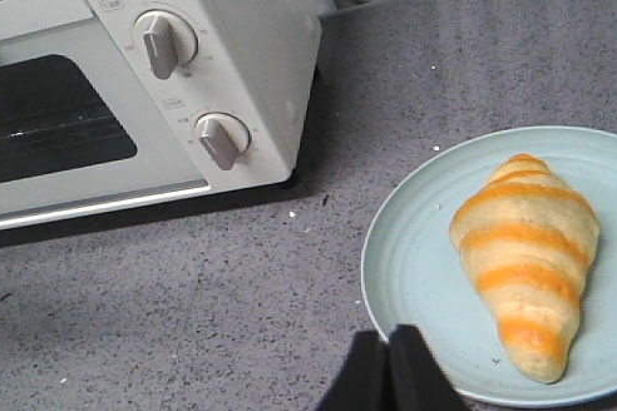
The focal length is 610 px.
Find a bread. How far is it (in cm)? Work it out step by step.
Location: (523, 236)
Edges: (480, 296), (597, 236)
Size in pixels = √((597 - 480)² + (296 - 236)²) = 131 px
Real size ≈ 7.3 cm
Distance from the camera = focal length × real size / size in pixels = 610 × 7.3 / 131 = 34.0 cm
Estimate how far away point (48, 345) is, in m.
0.428
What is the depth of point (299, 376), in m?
0.360
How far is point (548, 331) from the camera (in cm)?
30.6
